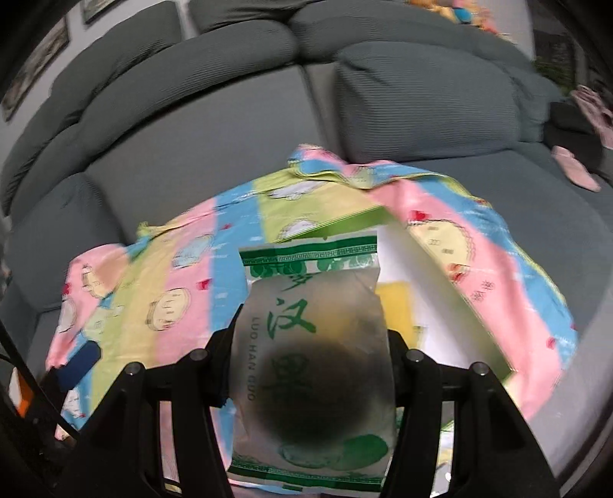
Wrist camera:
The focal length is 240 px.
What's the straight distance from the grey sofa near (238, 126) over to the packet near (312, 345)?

about 65.4 centimetres

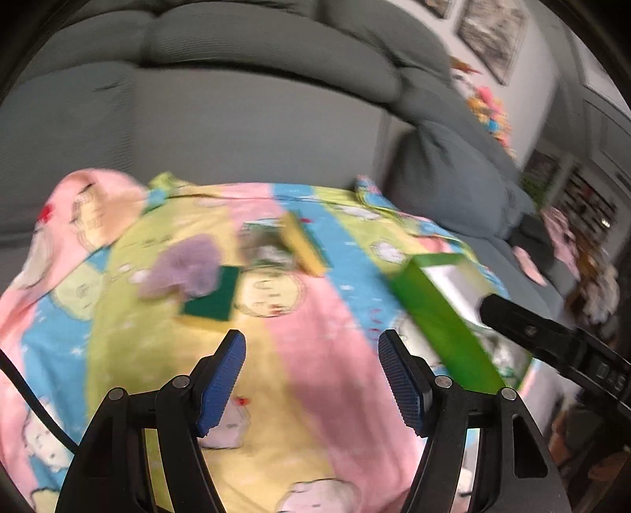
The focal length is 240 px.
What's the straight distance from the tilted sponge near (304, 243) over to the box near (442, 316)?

about 22.2 centimetres

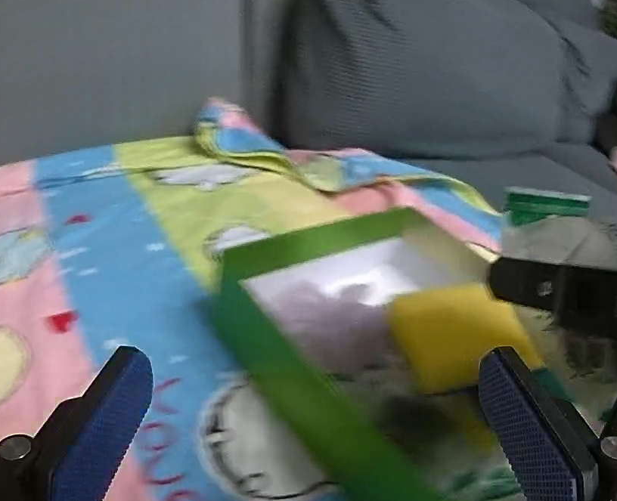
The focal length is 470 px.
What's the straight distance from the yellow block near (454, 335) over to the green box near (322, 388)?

about 7.5 centimetres

